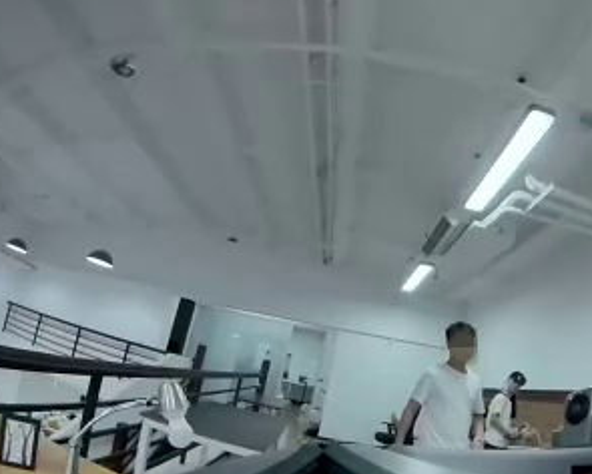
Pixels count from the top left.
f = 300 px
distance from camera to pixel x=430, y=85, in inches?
Maybe 88.9 in.

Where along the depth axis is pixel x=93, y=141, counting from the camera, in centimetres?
I'd estimate 412.1 cm.

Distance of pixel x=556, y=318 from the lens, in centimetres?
Its depth is about 271.3 cm.

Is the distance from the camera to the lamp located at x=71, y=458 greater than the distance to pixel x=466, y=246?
No

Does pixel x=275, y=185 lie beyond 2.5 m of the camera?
Yes

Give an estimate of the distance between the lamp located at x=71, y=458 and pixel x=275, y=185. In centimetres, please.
Somewhere around 411.7 cm.

